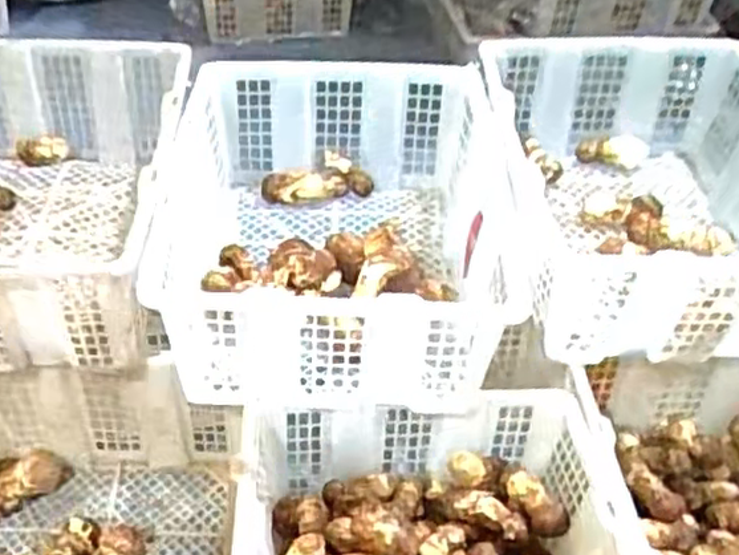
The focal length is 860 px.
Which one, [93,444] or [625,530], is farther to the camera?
[93,444]

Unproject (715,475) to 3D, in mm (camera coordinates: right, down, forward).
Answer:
(388, 224, 984)

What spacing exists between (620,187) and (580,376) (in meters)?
0.33

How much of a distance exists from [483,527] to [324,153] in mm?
549

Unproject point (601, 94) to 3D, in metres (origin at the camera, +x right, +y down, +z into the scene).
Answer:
(0.316, -0.247, 1.233)

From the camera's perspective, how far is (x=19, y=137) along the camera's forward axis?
1.18 meters

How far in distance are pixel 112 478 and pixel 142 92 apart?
504 mm

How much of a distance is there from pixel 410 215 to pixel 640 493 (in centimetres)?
44.6

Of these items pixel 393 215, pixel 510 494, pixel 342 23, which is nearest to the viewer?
pixel 510 494

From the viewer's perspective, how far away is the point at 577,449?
89.2cm

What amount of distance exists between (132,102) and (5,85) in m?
0.17

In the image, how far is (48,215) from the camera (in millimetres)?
1063

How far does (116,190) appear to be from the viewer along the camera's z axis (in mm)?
1120

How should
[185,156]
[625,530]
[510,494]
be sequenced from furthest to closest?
[185,156] > [510,494] > [625,530]

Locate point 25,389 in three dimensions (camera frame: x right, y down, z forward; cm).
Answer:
(-38.4, 12.5, 93.5)

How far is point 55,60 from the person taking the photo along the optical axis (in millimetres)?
1111

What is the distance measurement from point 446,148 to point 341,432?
17.20 inches

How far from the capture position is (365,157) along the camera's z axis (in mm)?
1183

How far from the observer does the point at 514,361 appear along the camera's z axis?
1.05 m

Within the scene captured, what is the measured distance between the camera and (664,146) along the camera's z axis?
1.30 metres

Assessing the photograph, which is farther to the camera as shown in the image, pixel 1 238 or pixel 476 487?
pixel 1 238

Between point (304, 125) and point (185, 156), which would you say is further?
point (304, 125)

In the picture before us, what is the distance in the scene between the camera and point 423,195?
3.817ft
